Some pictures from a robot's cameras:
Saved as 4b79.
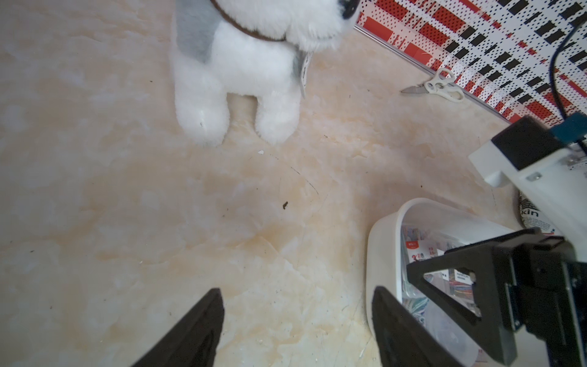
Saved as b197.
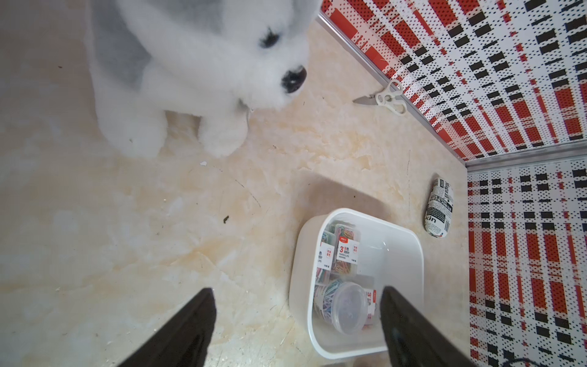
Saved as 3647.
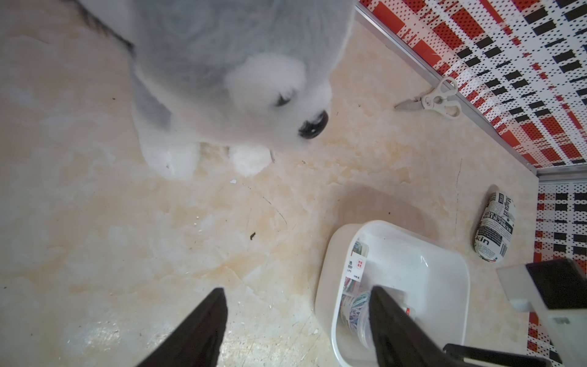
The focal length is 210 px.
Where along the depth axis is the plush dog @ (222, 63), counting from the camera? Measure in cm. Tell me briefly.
6.9 centimeters or so.
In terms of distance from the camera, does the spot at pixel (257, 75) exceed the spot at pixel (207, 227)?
no
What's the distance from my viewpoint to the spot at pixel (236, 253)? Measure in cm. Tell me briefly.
24.9 centimeters.
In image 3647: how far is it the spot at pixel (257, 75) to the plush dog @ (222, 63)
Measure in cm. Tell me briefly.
It's about 1.2 centimeters.
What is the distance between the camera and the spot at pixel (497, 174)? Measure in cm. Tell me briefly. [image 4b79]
15.5 centimeters from the camera.
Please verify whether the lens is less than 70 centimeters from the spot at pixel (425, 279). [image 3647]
yes
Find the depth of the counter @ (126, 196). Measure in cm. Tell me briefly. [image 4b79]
Roughly 19.3 centimeters from the viewpoint.
